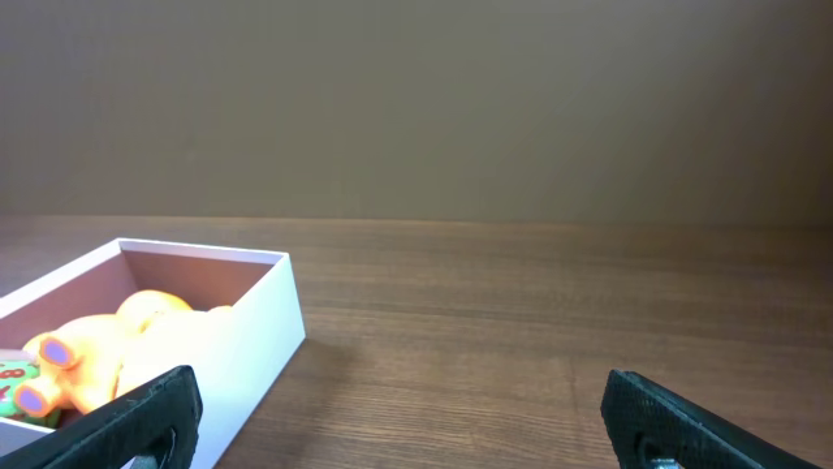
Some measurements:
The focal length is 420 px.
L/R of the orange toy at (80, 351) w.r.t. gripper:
left
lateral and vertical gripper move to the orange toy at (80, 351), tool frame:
left: 8.6 in, down: 4.5 in
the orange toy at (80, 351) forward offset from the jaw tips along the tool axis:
5.7 in
